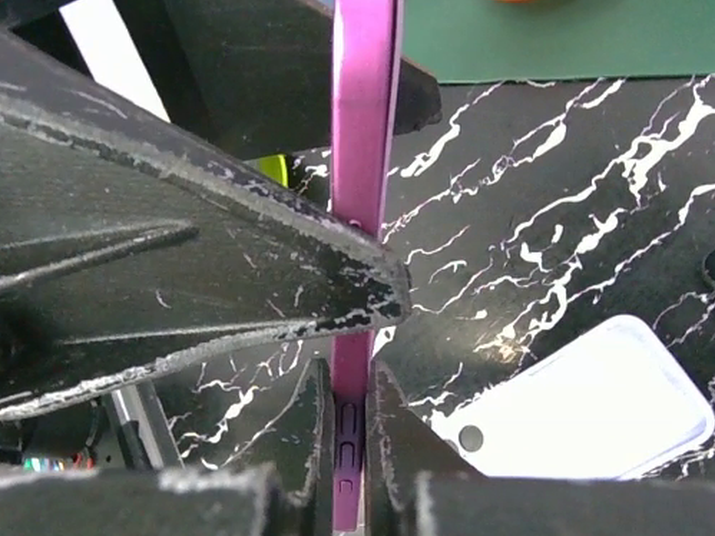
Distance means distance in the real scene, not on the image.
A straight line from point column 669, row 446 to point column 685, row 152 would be 16.6 cm long.
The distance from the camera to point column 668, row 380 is 28.9 cm.
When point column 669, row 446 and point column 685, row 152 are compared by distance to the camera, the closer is point column 669, row 446.
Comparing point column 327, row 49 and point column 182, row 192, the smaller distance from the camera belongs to point column 182, row 192.
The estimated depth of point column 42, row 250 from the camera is 8.8 cm.
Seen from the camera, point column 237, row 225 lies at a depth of 8.4 cm.
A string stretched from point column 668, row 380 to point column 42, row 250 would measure 29.9 cm.
